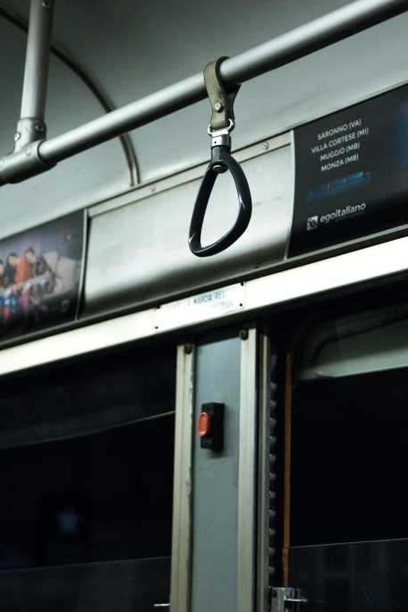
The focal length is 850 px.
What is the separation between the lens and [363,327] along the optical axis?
97.1 inches

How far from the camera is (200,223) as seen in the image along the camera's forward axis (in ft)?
5.87

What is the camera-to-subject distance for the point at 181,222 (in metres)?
2.91

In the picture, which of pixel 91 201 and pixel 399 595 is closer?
pixel 399 595

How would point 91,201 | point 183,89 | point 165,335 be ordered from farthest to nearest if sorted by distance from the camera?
1. point 91,201
2. point 165,335
3. point 183,89

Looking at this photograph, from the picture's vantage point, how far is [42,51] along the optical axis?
266 centimetres

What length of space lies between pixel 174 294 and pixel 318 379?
0.57 m

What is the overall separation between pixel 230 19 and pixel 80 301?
1.13 meters

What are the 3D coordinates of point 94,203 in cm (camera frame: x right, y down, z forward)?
(-42, -39, 322)

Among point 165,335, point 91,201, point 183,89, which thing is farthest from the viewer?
point 91,201

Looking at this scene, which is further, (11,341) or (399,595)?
(11,341)

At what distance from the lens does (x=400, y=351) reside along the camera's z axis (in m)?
2.36

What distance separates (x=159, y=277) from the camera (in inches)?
114

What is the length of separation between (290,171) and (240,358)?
596mm

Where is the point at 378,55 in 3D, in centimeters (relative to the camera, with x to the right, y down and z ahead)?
(52, -75, 254)

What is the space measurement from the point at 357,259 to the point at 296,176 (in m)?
0.39

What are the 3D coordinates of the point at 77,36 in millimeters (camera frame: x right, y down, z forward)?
(-444, -947, 2970)

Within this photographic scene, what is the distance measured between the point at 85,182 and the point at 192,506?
4.61 feet

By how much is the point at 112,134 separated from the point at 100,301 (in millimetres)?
1000

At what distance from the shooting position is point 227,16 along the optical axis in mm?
2732

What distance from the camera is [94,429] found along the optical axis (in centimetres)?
304

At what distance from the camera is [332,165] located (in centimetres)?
250

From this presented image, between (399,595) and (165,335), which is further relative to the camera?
(165,335)
